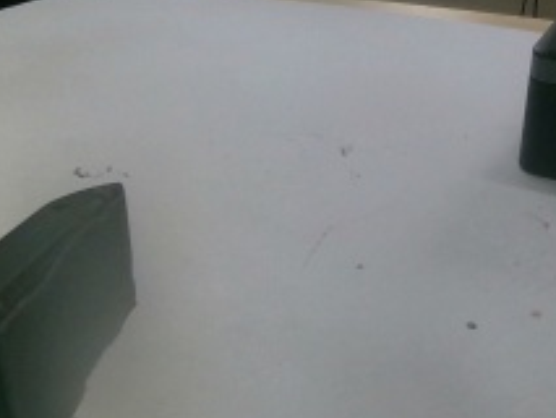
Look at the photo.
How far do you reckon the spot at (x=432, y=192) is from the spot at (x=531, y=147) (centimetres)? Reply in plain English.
Straight-line distance, the spot at (x=432, y=192) to the spot at (x=531, y=147): 4.8 centimetres.
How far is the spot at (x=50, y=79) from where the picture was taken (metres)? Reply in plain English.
In camera coordinates, the spot at (x=50, y=79) has a depth of 0.403 metres.
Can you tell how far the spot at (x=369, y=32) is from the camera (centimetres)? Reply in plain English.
The spot at (x=369, y=32) sits 42.8 centimetres from the camera.
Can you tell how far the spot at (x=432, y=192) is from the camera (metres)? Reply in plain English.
From the viewpoint of this photo, the spot at (x=432, y=192) is 0.240 metres away.
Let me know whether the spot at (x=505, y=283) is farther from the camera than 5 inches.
yep
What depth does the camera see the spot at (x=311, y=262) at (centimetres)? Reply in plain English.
The distance from the camera to the spot at (x=311, y=262) is 21.2 centimetres.
